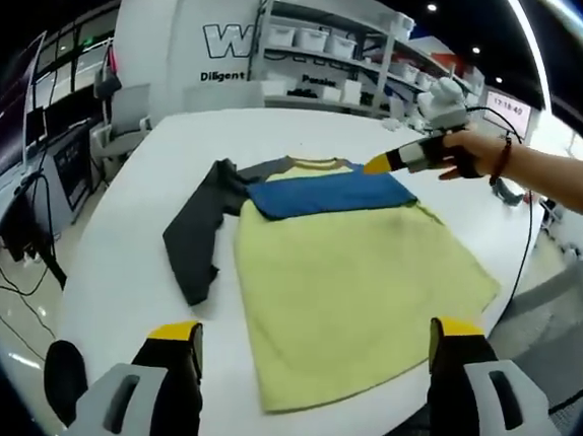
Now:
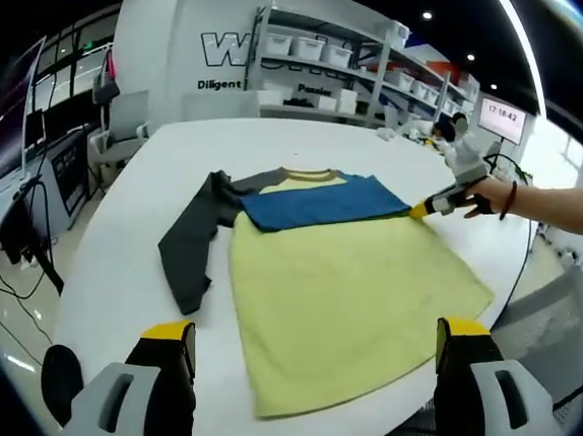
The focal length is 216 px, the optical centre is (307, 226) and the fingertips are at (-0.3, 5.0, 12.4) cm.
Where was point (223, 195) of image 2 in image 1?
[229, 183]
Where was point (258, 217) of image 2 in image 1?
[264, 205]
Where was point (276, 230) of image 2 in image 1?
[282, 218]
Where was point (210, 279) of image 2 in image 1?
[217, 268]
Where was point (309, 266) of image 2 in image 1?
[316, 255]
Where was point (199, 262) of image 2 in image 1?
[205, 251]
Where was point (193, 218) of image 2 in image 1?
[198, 207]
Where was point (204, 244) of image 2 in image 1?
[210, 233]
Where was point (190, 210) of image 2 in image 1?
[195, 199]
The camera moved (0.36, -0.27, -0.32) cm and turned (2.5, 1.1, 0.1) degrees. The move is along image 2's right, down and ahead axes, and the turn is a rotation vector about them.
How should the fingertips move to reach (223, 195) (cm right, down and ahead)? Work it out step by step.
Same point in image 1: (229, 183)
Lens distortion: small
With the camera's turn undone = (229, 183) rotated by (-2.5, -1.1, -0.1) degrees = (225, 193)
Shift in x = 225 - 223 = 2 px, too small to triangulate
Estimated depth ≈ 33.3 cm
Right of the camera ≈ -13.7 cm
Down from the camera ≈ -5.2 cm
From the fingertips = (right, down, depth) - fingertips = (-13.7, -5.2, 33.3) - (-0.3, 5.0, 12.4) = (-13.4, -10.2, 20.9) cm
Between the fingers? no
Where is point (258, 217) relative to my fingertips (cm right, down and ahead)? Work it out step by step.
Same point in image 1: (264, 205)
Lens distortion: small
With the camera's turn undone = (264, 205) rotated by (-2.5, -1.1, -0.1) degrees = (260, 214)
Shift in y = 214 - 217 = -3 px, too small to triangulate
Estimated depth ≈ 31.0 cm
Right of the camera = (x - centre x) · depth / focal length = (258 - 307) · 31.0 / 216 = -7.0 cm
Down from the camera = (y - centre y) · depth / focal length = (217 - 226) · 31.0 / 216 = -1.3 cm
From the fingertips = (right, down, depth) - fingertips = (-7.0, -1.3, 31.0) - (-0.3, 5.0, 12.4) = (-6.7, -6.3, 18.6) cm
Between the fingers? no
